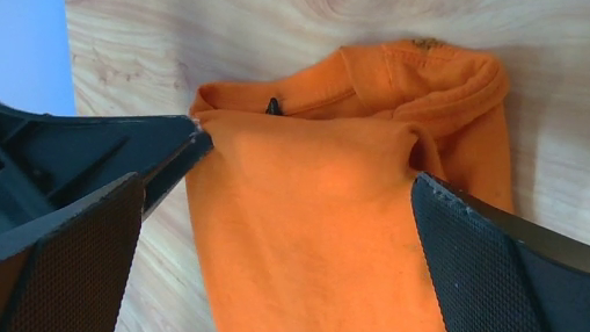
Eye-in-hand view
The lateral correction needed for the orange t-shirt at column 327, row 315 is to the right.
